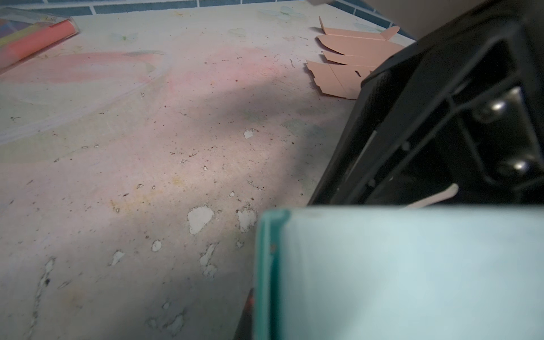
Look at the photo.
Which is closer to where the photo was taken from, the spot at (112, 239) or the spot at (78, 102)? spot at (112, 239)
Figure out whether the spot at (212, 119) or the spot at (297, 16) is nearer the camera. spot at (212, 119)
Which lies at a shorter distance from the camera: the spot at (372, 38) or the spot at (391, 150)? spot at (391, 150)
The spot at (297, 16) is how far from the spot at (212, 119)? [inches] 17.5
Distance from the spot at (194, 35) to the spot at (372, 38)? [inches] 15.2
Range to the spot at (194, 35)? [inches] 13.4
